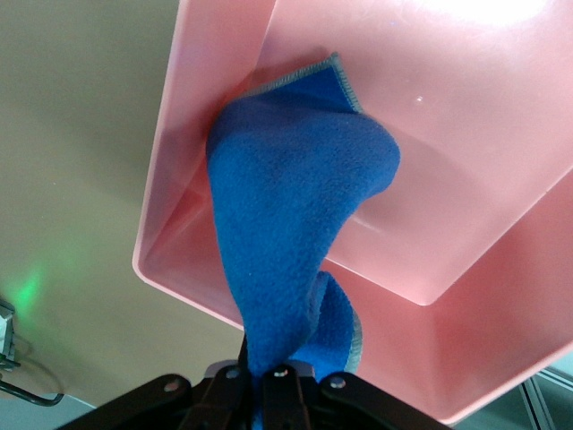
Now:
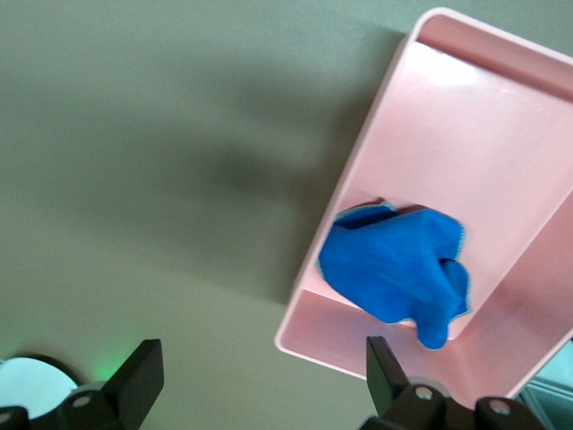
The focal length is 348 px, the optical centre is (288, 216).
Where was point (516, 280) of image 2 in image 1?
[530, 224]
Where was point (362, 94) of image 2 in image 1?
out of view
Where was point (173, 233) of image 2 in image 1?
[43, 103]
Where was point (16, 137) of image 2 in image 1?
out of view
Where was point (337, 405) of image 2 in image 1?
hidden
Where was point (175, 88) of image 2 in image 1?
out of view
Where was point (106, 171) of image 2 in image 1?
out of view
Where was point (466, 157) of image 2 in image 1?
out of view
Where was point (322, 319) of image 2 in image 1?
hidden
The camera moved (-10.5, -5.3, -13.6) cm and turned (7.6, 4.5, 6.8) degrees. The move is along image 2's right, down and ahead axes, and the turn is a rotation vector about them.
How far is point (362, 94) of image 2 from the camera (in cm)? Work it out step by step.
Match in image 1: out of view, so can't triangulate
Depth ≈ 33.5 cm
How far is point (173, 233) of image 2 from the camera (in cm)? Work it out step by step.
Match in image 1: (43, 103)
Lens distortion: small
Corrected for the turn = (43, 103) rotated by (-7.6, -4.5, -6.8) degrees = (-2, 179)
Disparity in x = -2 - 173 = -175 px
Pixels from centre = -2 - 288 = -290 px
Depth = (focal length * move right - pixels from centre * move ahead) / disparity = (348 * (-10.5) - (-290) * (-13.6)) / (-175) = (-3654 - 3944) / (-175) = -7598 / (-175) = 43.4 cm
